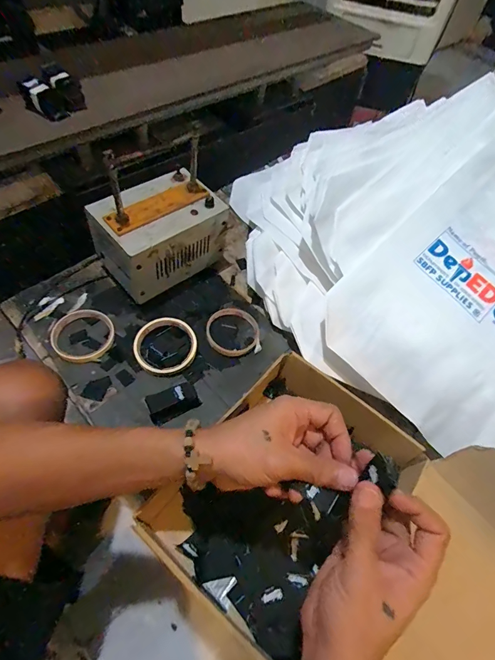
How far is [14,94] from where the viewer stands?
1.704 feet

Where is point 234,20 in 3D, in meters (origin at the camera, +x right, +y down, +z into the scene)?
(-0.028, -0.682, 0.791)

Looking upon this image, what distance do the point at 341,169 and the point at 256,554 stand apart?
534 mm

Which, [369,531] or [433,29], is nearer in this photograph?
[369,531]

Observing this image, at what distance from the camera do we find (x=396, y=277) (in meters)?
0.523

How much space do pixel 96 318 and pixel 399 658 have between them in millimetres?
561

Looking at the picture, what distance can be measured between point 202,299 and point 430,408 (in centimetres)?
36.5

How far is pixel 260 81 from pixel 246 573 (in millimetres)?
830

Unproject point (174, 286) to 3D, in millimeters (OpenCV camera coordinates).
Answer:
(-119, -71, 585)

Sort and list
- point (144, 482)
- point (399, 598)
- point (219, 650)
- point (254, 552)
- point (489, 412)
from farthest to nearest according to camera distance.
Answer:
point (219, 650) > point (489, 412) > point (254, 552) > point (144, 482) > point (399, 598)

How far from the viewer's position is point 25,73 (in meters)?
0.485

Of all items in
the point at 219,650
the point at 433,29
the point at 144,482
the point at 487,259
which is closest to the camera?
the point at 144,482

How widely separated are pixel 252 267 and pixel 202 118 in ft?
1.081

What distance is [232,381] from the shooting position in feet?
1.739

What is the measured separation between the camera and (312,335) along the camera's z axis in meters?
0.526

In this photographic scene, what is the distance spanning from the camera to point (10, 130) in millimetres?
601

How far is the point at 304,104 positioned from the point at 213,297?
0.561m

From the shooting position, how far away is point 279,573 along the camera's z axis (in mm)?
387

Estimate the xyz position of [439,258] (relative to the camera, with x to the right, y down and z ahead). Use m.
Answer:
(0.286, -0.107, 0.536)

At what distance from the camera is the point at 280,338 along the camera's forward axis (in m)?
0.578

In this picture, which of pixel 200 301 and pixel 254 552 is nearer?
pixel 254 552

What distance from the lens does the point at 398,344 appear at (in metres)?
0.491
